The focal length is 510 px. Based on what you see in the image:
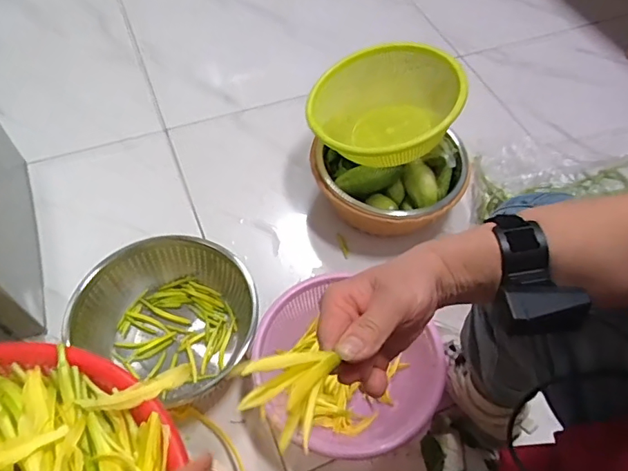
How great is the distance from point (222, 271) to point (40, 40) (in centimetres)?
79.4

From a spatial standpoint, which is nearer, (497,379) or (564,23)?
(497,379)

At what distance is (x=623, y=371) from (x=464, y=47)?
1.238 m

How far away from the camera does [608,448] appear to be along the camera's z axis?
1.369 feet

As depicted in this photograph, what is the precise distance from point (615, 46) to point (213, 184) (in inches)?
39.40

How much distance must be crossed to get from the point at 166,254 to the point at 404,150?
437 millimetres

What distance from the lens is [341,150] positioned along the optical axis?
0.869m

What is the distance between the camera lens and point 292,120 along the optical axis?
1.152 meters

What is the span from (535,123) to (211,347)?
2.823 feet

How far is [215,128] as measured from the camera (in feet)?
3.644

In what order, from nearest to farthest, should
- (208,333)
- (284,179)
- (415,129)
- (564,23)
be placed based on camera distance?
1. (208,333)
2. (415,129)
3. (284,179)
4. (564,23)

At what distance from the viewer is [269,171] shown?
3.570ft

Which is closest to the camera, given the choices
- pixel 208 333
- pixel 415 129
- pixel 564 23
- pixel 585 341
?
pixel 585 341

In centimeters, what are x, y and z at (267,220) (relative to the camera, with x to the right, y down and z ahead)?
(-9.4, -3.0, 102.4)

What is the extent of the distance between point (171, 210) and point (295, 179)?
10.32 inches

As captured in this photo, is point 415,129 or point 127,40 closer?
point 415,129

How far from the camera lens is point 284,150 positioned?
1108mm

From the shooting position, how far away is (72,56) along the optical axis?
3.863 ft

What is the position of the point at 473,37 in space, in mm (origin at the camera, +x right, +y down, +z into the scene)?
(454, -564, 1429)

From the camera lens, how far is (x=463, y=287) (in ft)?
1.250

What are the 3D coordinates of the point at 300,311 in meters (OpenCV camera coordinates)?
(-0.024, 0.130, 0.875)

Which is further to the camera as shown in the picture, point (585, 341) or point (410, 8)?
point (410, 8)

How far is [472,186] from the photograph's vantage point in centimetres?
101.7
